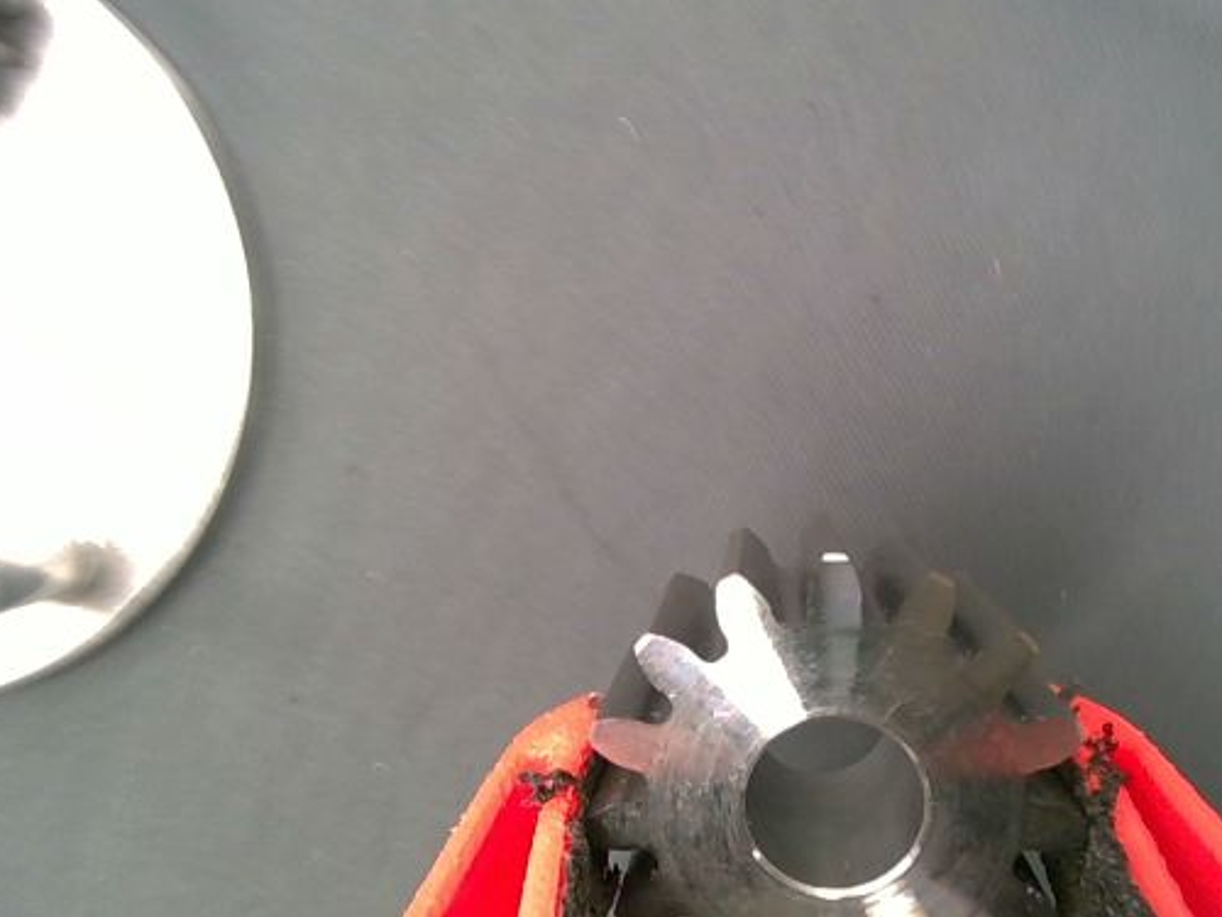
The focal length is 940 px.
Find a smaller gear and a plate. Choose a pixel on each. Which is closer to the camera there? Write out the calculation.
Smaller gear: pixel (741, 722), depth ≈ 7.5 cm
Plate: pixel (118, 370), depth ≈ 16.0 cm
Compare the depths: 7.5 < 16.0
Closer: smaller gear
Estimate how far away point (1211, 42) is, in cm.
15.7
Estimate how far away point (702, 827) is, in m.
0.076
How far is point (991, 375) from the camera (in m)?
0.165
